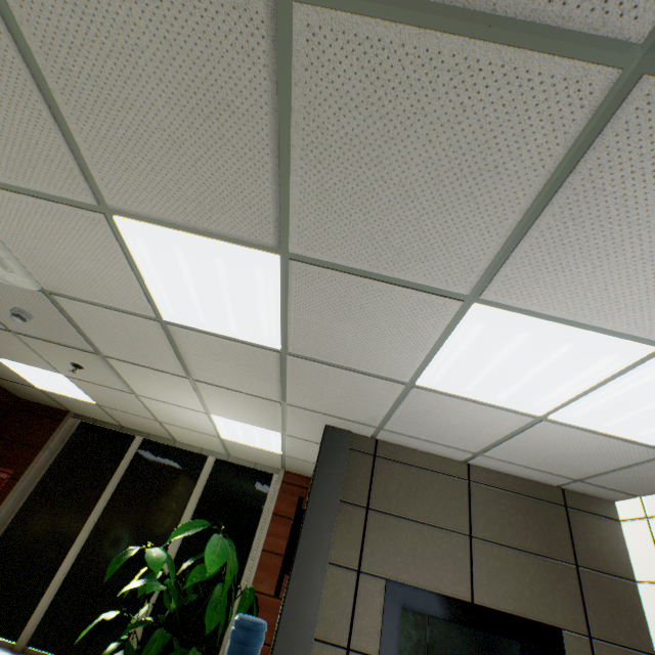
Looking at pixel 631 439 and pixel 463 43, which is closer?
pixel 463 43

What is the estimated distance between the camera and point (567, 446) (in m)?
2.71

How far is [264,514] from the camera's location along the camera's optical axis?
18.0 feet

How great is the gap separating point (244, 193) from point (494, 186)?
105 centimetres

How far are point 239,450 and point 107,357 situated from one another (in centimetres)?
272

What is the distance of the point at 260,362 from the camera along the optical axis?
2.77 meters

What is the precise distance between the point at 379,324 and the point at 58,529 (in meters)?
6.29

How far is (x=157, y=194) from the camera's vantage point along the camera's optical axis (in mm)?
1612

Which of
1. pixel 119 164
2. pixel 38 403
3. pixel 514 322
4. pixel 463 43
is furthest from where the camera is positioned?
pixel 38 403

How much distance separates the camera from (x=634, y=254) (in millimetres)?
1308

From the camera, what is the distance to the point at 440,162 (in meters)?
1.20

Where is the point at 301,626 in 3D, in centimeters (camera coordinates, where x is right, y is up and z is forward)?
(-21, -236, 258)

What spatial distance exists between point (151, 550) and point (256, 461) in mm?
1867

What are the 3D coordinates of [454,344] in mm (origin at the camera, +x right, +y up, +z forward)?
(778, -103, 2000)

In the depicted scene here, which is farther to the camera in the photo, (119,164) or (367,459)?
(367,459)

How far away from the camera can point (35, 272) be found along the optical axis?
244 centimetres

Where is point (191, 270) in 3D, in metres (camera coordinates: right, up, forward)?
(-0.83, 0.35, 2.01)

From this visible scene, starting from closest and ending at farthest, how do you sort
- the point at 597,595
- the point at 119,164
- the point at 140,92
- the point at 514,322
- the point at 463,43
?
the point at 463,43
the point at 140,92
the point at 119,164
the point at 514,322
the point at 597,595

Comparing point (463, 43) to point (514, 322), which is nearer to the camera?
point (463, 43)

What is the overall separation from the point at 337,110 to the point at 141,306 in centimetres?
206

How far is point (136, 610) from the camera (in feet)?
14.2

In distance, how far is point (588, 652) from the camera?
8.87 ft

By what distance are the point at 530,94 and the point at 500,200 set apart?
0.35m
